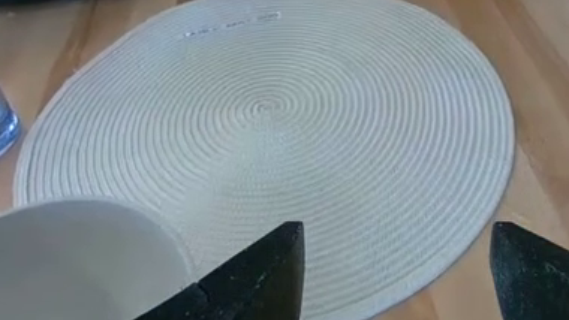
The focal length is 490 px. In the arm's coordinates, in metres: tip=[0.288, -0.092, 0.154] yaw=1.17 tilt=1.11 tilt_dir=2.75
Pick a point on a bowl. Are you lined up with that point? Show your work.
Bowl: pixel (14, 263)
Spot straight below the gripper: below the picture
Offset right in the picture ≈ -0.187 m
Offset up in the picture ≈ 0.068 m
Picture right, in the arm's axes = (cos(yaw), sin(yaw)) = (cos(1.17), sin(1.17)) = (0.390, 0.921)
Picture up, in the arm's axes = (-sin(yaw), cos(yaw)) = (-0.921, 0.390)
Move = offset right × picture right + offset up × picture up = -0.187 × (0.390, 0.921) + 0.068 × (-0.921, 0.390) = (-0.136, -0.146) m
New position = tip + move = (0.288, -0.092) + (-0.136, -0.146) = (0.152, -0.238) m
Distance to move = √((-0.136)² + (-0.146)²) = 0.200 m
Lined up (within 0.02 m)? 0.200 ≥ 0.02, so no
